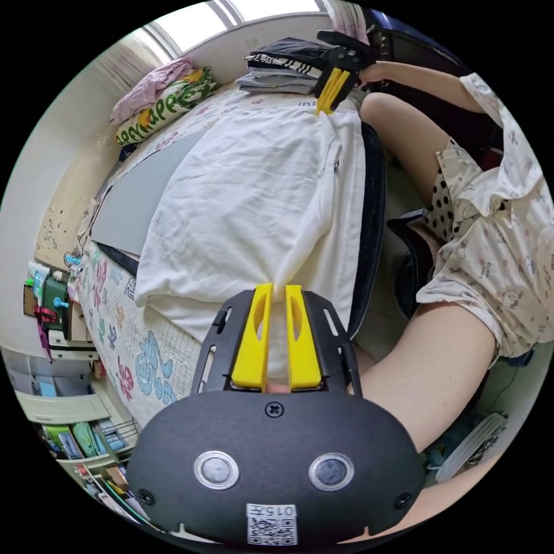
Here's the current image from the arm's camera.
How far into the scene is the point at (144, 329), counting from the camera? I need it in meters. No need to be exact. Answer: The point at (144, 329) is at a depth of 0.37 meters.
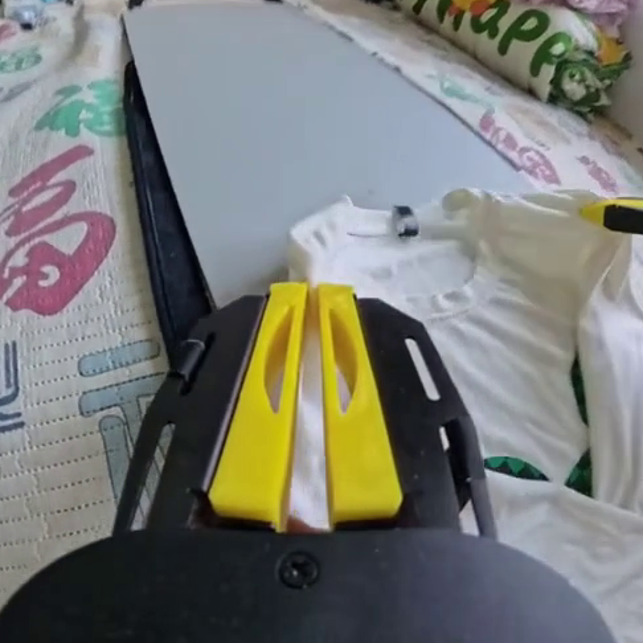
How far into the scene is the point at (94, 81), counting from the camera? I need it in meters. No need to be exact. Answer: The point at (94, 81) is at a depth of 0.53 meters.
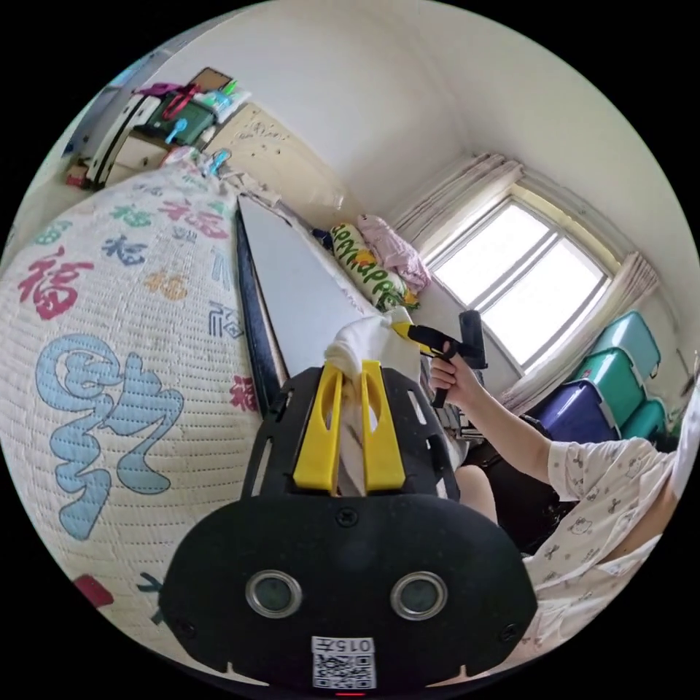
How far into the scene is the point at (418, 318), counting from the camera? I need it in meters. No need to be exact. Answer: The point at (418, 318) is at a depth of 2.41 meters.
